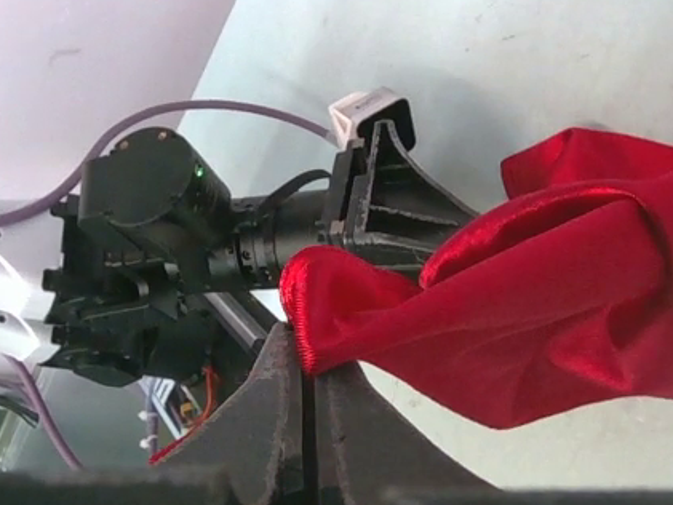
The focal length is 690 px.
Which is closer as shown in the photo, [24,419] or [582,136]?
[582,136]

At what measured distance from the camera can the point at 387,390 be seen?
1.511 feet

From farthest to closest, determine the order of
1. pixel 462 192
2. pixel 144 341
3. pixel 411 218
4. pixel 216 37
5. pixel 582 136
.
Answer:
pixel 216 37
pixel 144 341
pixel 462 192
pixel 582 136
pixel 411 218

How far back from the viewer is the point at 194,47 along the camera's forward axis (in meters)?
0.820

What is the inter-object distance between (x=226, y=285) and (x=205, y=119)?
0.364 meters

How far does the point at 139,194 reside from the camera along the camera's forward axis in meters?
0.341

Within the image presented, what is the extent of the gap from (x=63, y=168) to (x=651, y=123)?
2.118 ft

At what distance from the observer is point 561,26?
43.1 cm

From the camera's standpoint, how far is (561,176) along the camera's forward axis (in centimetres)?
39.5

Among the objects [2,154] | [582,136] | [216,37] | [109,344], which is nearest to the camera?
[582,136]

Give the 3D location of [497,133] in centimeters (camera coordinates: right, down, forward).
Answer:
(10.3, -7.6, 44.5)

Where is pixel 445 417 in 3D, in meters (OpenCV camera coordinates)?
(0.066, 0.101, 0.423)

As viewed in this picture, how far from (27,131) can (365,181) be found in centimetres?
53.7

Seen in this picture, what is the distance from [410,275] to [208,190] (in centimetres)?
11.2

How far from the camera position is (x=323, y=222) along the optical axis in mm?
361

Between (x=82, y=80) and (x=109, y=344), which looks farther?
(x=82, y=80)

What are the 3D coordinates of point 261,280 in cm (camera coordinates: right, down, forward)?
(-4.4, 1.6, 39.8)

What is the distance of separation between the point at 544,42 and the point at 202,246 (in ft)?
0.817

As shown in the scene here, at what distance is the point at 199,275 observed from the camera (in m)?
0.397

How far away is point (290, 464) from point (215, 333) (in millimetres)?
522

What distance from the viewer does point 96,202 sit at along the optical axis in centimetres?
34.4

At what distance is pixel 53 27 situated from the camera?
2.384 feet

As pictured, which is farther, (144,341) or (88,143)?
(88,143)
